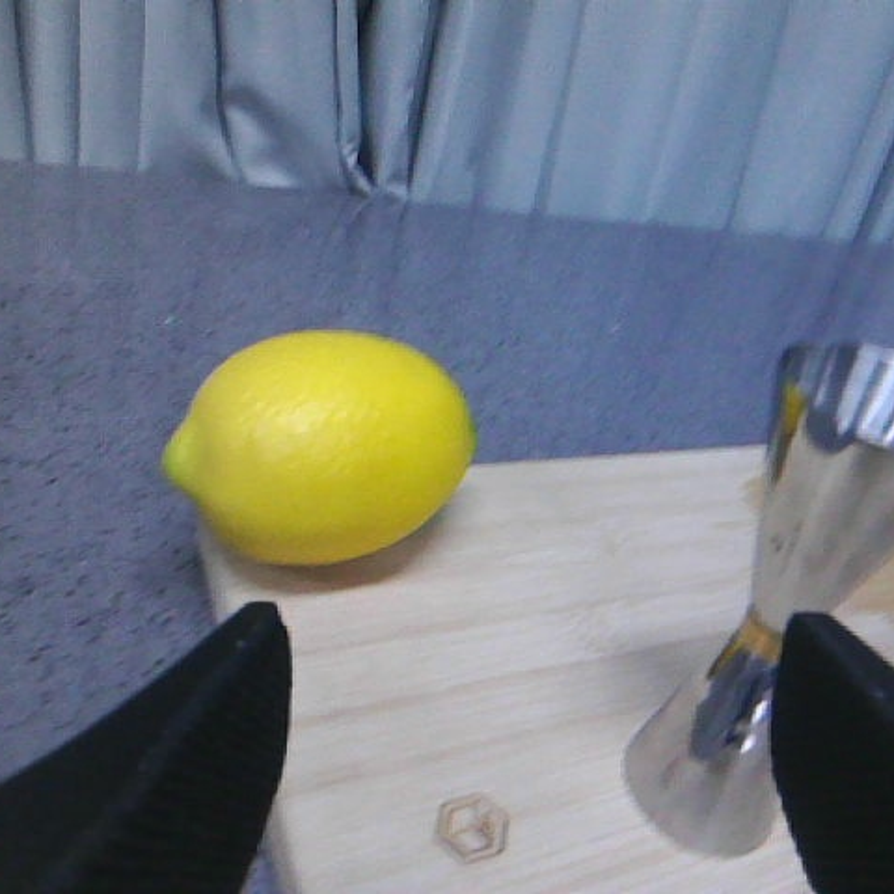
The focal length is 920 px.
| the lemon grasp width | 0.078 metres |
